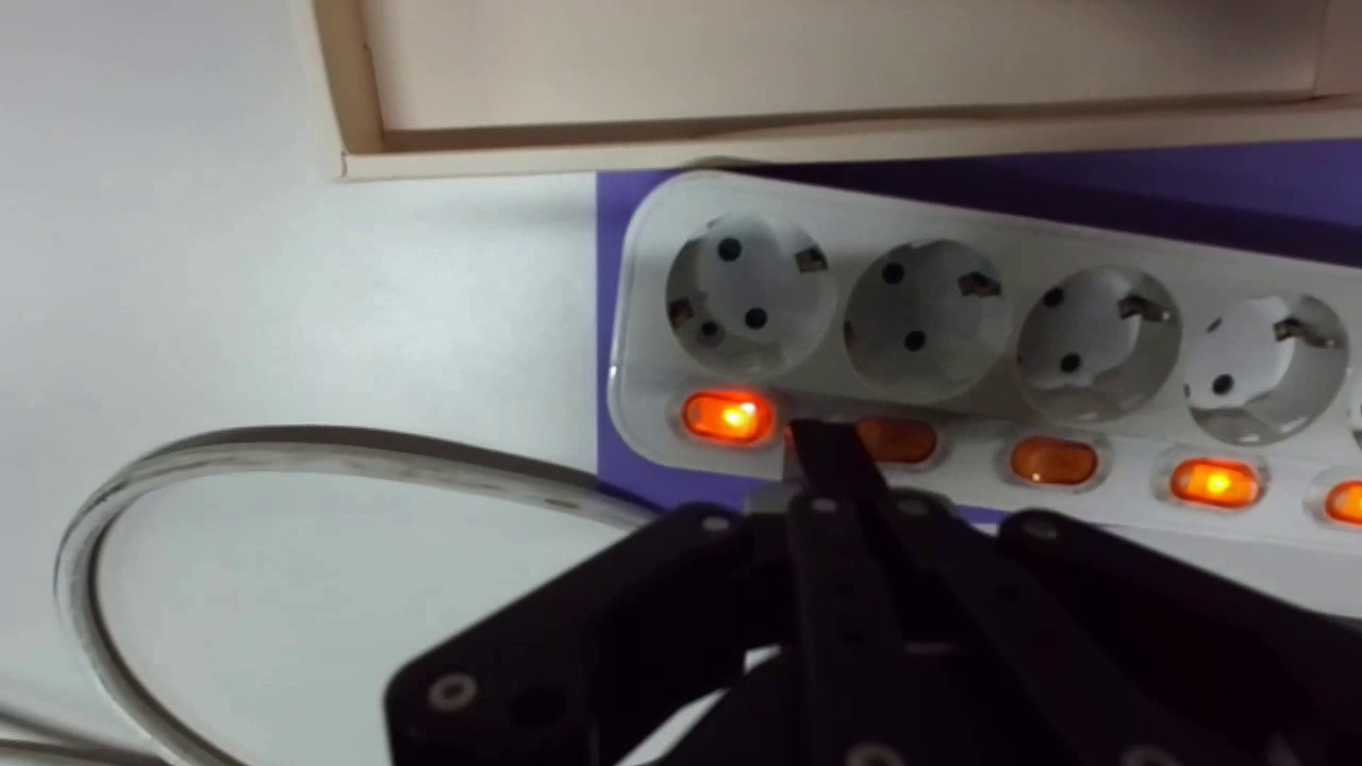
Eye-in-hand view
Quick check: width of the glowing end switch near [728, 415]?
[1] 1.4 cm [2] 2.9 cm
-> [1]
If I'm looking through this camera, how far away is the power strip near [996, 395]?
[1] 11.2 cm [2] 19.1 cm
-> [2]
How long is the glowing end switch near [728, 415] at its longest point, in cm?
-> 2.4 cm.
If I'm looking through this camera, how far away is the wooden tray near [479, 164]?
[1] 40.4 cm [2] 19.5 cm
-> [2]
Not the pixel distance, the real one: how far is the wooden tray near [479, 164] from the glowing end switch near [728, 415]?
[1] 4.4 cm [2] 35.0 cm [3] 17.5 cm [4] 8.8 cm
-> [4]
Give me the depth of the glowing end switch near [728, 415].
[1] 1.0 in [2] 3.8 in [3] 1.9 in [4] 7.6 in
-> [4]
